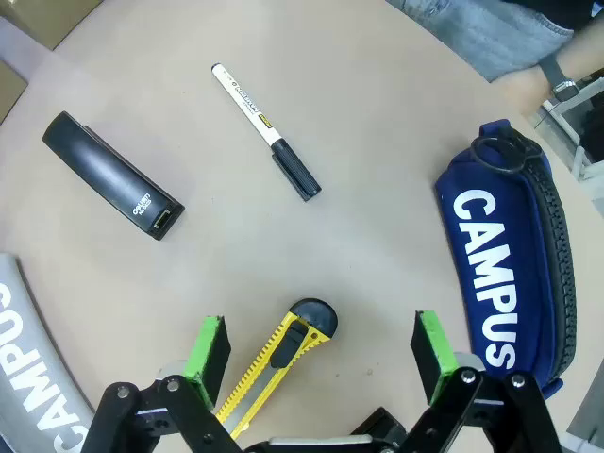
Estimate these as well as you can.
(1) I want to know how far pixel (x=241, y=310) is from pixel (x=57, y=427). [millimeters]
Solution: 210 millimeters
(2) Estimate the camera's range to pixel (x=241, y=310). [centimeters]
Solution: 24.1 centimeters
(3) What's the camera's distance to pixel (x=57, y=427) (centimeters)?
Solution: 20.7 centimeters
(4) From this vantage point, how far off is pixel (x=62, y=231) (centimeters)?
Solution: 22.9 centimeters
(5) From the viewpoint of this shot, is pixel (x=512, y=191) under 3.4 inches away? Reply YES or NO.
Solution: NO
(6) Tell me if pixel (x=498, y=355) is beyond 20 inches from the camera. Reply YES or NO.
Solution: NO
